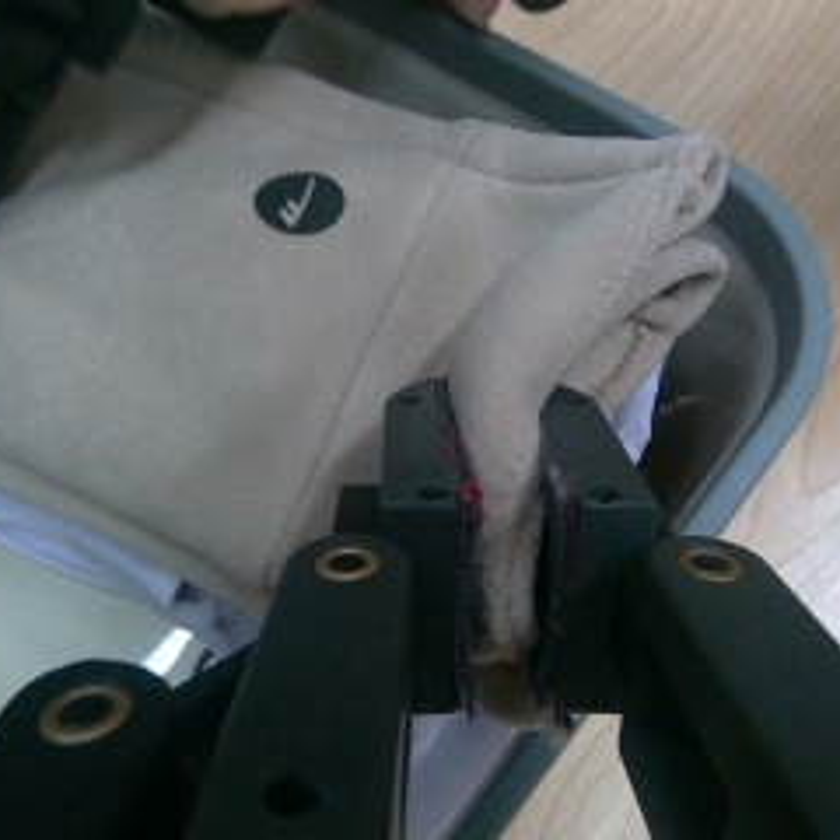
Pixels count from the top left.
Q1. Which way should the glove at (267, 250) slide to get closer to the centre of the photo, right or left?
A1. right

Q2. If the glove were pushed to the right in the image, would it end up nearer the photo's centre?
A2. yes

